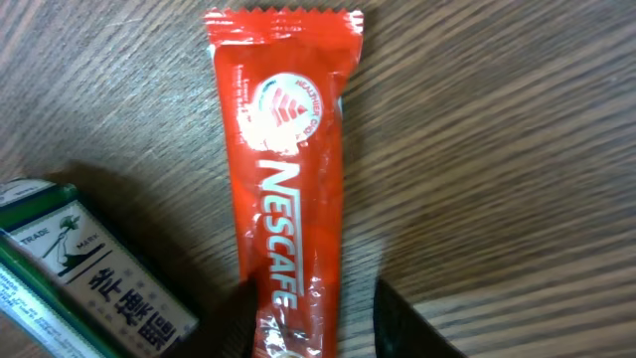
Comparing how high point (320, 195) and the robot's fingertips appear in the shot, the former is higher.
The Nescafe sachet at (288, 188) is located 3.7cm from the end effector's fingertips.
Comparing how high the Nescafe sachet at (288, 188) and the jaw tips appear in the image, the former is higher.
